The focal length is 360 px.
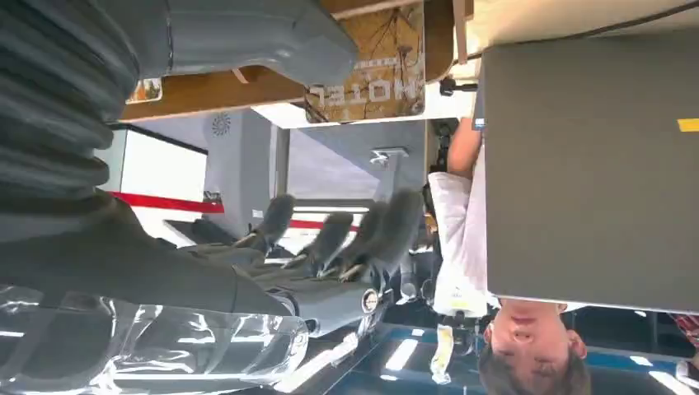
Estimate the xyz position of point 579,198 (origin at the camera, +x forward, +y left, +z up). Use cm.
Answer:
(27.8, -18.0, 0.1)

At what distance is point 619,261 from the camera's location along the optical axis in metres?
0.251

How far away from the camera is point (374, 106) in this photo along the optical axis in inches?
6.27

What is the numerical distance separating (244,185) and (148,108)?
119.0cm

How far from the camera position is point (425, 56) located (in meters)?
0.152

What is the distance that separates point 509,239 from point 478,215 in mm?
708

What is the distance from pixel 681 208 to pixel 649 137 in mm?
64

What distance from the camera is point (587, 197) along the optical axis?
277mm

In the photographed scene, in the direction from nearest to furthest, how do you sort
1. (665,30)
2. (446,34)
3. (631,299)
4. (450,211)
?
(446,34), (631,299), (665,30), (450,211)

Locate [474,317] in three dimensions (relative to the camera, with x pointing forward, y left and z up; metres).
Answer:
(2.053, -0.716, -0.677)

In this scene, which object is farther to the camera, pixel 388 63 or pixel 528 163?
pixel 528 163

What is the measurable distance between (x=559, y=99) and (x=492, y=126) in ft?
0.211

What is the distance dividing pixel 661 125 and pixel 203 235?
4.203ft

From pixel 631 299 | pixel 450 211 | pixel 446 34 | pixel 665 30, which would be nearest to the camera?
pixel 446 34

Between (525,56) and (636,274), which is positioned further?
(525,56)

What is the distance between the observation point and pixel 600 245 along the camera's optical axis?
259 millimetres

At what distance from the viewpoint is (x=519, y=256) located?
0.884ft

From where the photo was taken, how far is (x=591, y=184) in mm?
280

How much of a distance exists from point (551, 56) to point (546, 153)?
0.114 m

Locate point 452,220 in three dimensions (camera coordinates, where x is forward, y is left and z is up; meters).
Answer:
(1.027, -0.293, -0.059)

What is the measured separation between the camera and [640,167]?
277 mm

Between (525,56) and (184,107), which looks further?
(525,56)

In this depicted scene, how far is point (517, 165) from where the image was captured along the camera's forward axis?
11.89 inches
